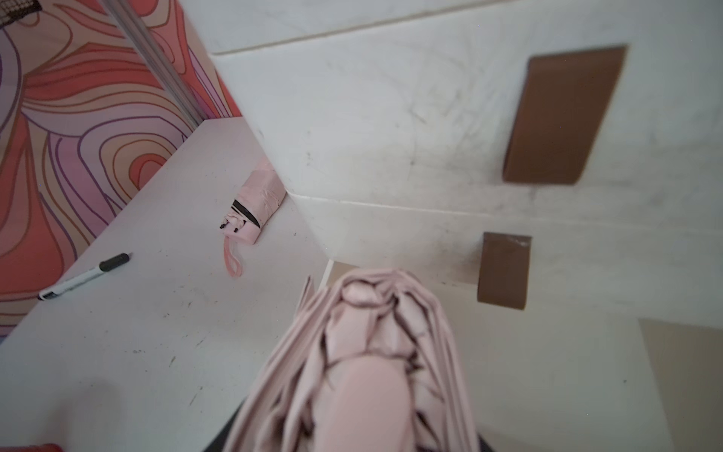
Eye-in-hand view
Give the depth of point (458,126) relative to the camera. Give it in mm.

I'd estimate 90 mm.

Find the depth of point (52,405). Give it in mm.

The camera is 297 mm from point (52,405).

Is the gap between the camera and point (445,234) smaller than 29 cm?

yes

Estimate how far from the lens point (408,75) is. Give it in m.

Maybe 0.082 m.

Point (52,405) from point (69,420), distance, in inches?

Looks like 1.6 in.

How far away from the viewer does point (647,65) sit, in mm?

It's roughly 63 mm from the lens.

